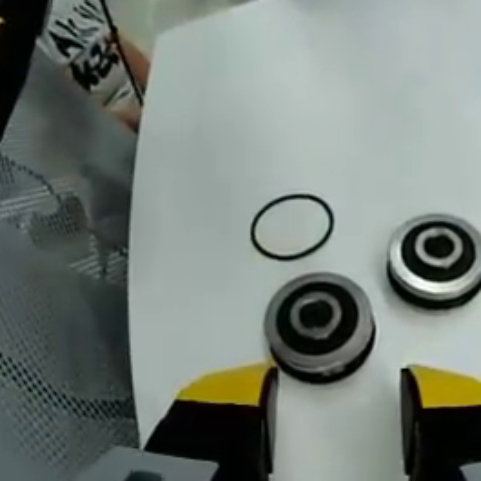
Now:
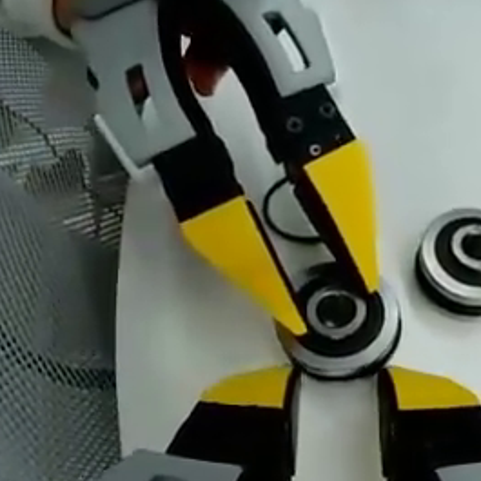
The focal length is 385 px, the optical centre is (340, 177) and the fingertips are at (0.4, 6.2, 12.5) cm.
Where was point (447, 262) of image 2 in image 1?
[412, 263]
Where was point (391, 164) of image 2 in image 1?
[362, 178]
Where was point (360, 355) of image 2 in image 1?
[339, 352]
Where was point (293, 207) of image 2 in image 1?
[278, 228]
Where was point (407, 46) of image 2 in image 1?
[374, 63]
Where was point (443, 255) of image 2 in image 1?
[409, 257]
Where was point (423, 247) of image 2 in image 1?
[391, 251]
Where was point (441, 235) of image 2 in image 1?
[407, 239]
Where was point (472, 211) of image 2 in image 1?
[435, 216]
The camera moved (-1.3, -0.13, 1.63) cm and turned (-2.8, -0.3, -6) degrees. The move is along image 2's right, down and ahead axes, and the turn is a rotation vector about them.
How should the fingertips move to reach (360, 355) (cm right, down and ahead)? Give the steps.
Same point in image 1: (339, 352)
Lens distortion: too large to triangulate
Depth: about 11.2 cm
Right of the camera: about 0.6 cm
Down from the camera: about 5.6 cm
From the fingertips = (right, down, depth) - fingertips = (0.6, 5.6, 11.2) - (0.4, 6.2, 12.5) = (0.2, -0.6, -1.3) cm
Is that point where the fingertips would close? yes
